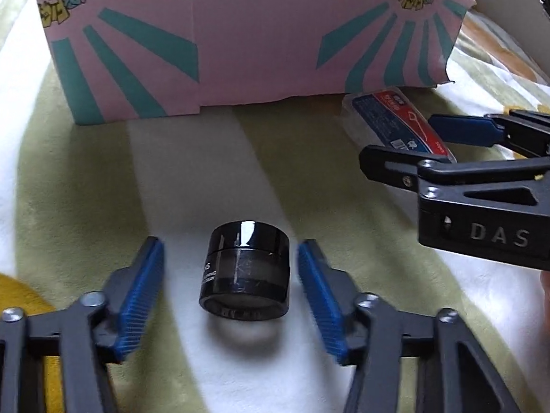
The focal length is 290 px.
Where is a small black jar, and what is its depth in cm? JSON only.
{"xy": [244, 269], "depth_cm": 10.0}
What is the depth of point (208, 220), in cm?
14.1
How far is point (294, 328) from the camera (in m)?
0.109
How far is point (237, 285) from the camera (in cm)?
9.7
